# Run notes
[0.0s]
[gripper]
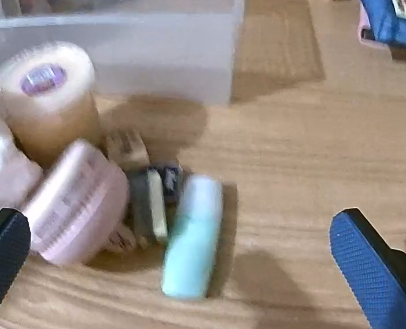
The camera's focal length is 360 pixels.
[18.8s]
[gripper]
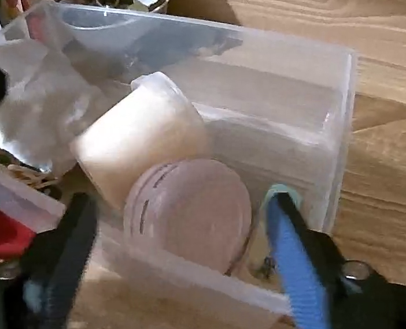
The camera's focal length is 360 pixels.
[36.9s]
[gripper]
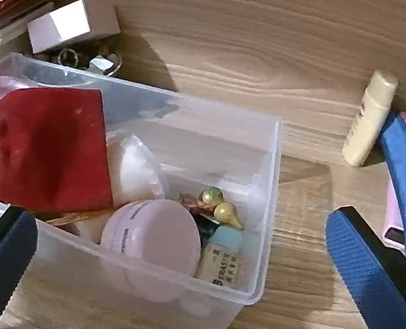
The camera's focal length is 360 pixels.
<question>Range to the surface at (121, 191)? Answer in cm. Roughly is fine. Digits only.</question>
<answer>22</answer>
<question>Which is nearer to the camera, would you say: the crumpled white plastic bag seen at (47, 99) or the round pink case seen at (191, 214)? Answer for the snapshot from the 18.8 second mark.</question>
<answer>round pink case</answer>
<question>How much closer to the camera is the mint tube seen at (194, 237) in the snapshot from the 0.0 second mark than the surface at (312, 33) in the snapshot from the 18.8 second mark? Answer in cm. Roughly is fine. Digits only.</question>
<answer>13</answer>
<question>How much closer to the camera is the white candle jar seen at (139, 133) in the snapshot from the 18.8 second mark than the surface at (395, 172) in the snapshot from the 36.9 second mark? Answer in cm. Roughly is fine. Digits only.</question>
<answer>11</answer>
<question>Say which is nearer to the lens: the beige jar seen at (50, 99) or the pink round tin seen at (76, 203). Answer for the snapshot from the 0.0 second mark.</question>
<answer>pink round tin</answer>
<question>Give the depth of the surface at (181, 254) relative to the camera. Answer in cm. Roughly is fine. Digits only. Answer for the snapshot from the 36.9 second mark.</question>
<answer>20</answer>
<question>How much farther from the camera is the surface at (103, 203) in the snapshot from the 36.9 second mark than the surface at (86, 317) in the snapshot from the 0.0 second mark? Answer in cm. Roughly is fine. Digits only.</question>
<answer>4</answer>
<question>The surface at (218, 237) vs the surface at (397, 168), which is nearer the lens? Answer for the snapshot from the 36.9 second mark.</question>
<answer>surface at (218, 237)</answer>
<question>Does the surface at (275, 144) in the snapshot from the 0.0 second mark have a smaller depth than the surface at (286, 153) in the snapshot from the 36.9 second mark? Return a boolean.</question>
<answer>True</answer>
